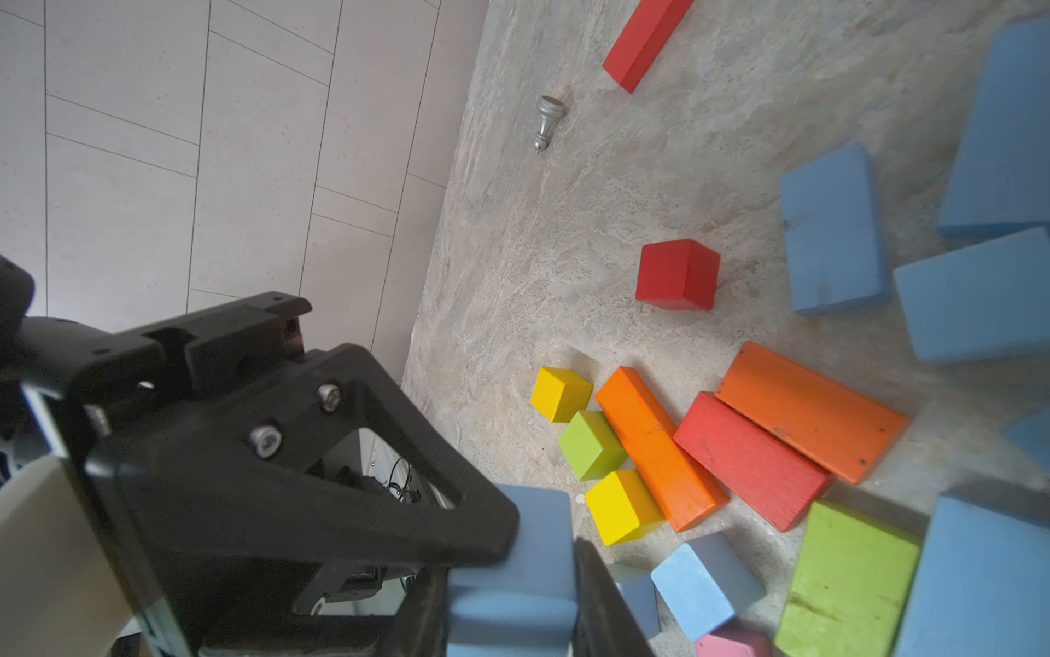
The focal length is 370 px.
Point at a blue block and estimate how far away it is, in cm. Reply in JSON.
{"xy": [836, 261], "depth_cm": 15.0}
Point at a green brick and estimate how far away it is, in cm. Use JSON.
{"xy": [858, 557], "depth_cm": 13.6}
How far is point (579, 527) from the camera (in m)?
0.271
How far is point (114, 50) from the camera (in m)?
0.421
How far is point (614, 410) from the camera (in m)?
0.238
